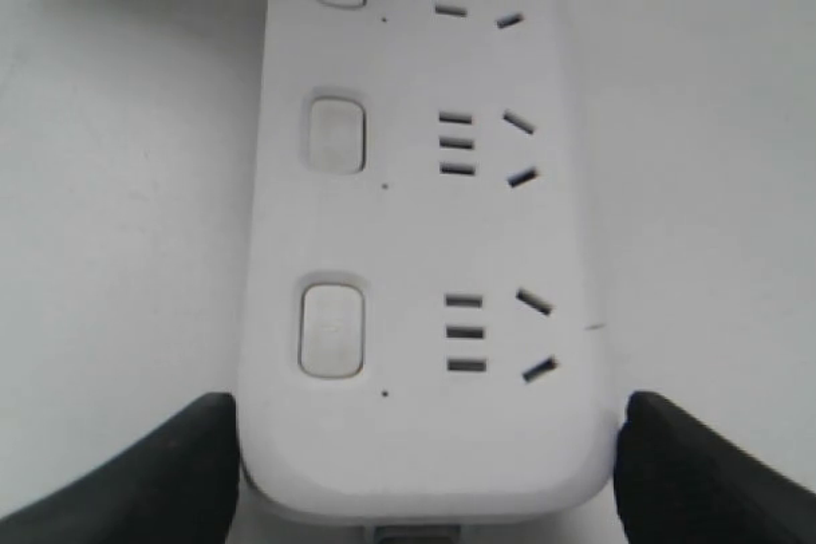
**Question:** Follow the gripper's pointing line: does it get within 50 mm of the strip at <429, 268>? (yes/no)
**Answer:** yes

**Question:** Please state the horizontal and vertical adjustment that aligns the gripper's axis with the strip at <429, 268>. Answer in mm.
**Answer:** left by 1 mm / up by 36 mm

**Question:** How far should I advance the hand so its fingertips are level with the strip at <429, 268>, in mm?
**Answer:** about 7 mm

